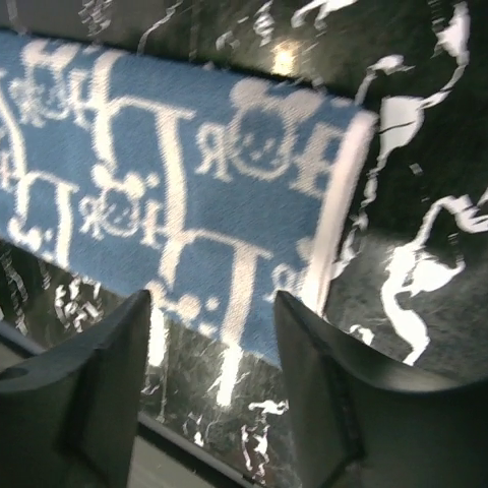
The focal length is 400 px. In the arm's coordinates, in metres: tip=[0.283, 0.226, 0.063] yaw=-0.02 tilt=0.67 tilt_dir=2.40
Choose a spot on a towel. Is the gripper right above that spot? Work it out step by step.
Towel: at (195, 185)
Where the gripper would land: (250, 264)
Offset right in the picture ~ -0.027 m
Offset up in the picture ~ 0.032 m
Picture right, in the arm's axes = (cos(yaw), sin(yaw)) = (cos(-0.02), sin(-0.02)) = (1.000, -0.020)
Picture up, in the arm's axes = (-sin(yaw), cos(yaw)) = (0.020, 1.000)
Move = offset right * picture right + offset up * picture up = -0.027 * (1.000, -0.020) + 0.032 * (0.020, 1.000) = (-0.026, 0.033) m
Goal = tip + move = (0.283, 0.226) + (-0.026, 0.033) = (0.257, 0.259) m
Distance to move = sqrt((-0.026)**2 + 0.033**2) = 0.042 m
Lined up (within 0.02 m)? 0.042 >= 0.02, so no
